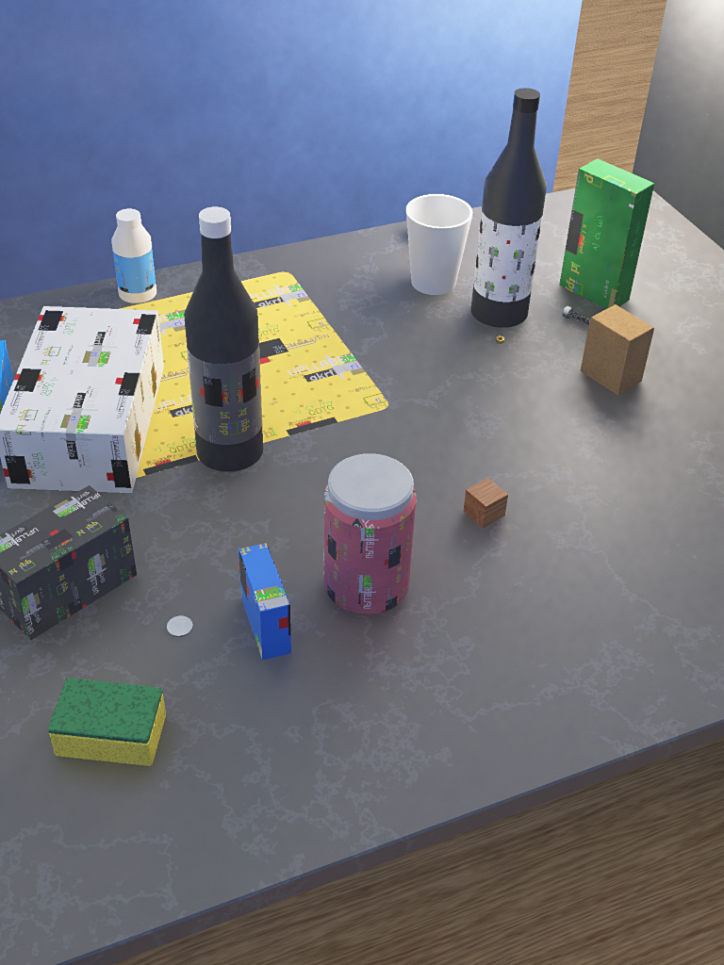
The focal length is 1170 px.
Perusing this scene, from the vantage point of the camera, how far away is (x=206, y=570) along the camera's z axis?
1196 millimetres

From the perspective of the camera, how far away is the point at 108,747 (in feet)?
3.31

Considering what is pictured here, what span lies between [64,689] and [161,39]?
1.03 metres

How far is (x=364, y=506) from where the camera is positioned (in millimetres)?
1062

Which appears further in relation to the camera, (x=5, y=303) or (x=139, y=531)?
(x=5, y=303)

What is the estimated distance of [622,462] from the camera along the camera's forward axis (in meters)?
1.34

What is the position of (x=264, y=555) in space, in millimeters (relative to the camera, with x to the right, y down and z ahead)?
(-93, 70, 1116)

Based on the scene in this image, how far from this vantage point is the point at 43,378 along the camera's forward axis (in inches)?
50.55

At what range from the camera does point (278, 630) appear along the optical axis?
42.94 inches

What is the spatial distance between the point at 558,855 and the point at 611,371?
2.278ft

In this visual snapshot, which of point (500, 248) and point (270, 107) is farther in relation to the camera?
point (270, 107)

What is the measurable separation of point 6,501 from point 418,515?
1.459 feet

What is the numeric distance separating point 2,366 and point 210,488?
279 millimetres

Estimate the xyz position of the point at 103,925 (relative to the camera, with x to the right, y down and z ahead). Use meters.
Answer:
(-0.203, 0.347, 0.916)

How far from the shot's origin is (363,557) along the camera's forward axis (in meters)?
1.10

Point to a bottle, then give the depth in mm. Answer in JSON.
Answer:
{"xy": [133, 258], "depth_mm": 1498}

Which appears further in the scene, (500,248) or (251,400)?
(500,248)

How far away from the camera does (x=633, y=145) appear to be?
3230mm
